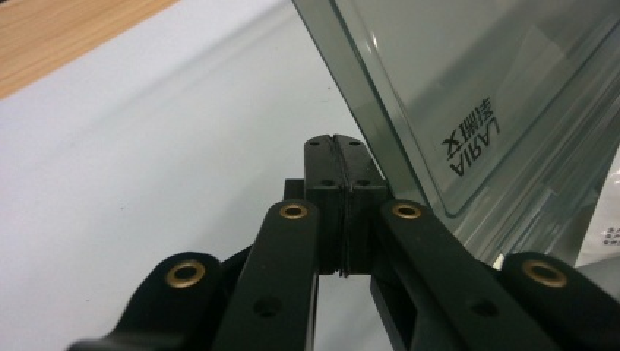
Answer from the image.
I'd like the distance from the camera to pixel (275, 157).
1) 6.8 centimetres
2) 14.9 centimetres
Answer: 2
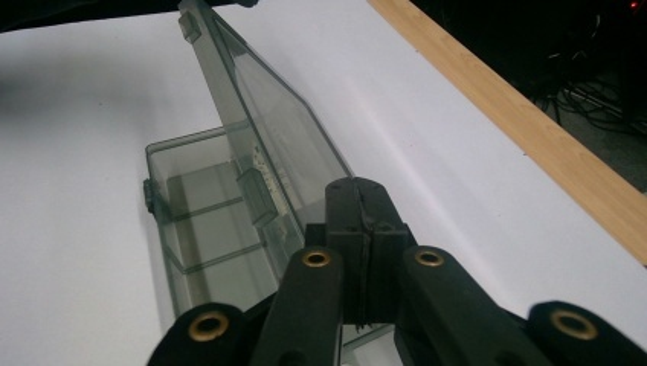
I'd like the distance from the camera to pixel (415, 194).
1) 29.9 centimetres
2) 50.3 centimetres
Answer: 1
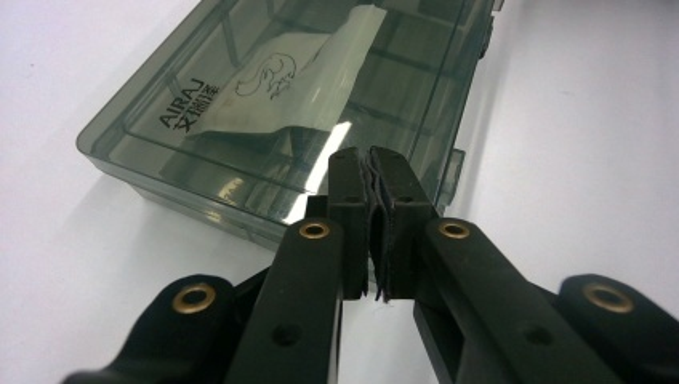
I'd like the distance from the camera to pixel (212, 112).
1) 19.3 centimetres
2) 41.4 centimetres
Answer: 1
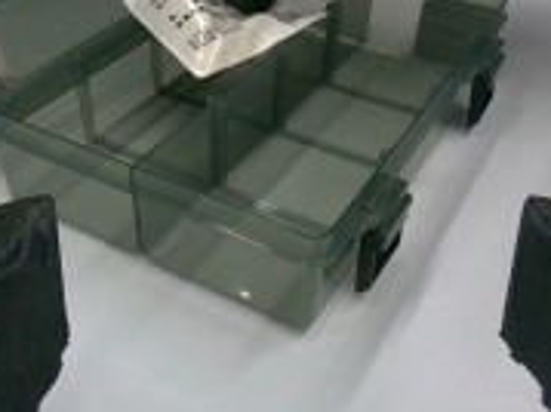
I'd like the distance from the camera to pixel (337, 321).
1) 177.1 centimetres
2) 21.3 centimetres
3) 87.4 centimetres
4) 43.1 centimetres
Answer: 2
